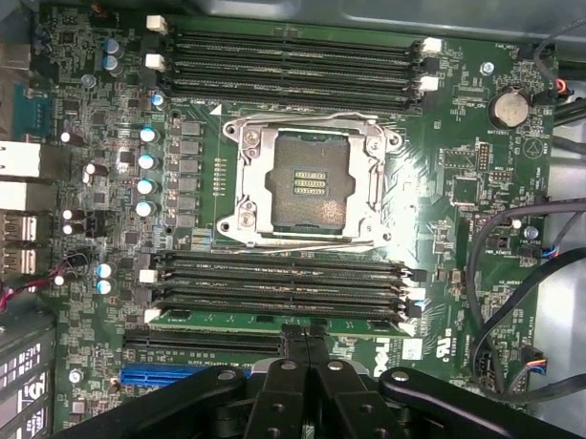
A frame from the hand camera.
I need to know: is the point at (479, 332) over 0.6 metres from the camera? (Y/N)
N.

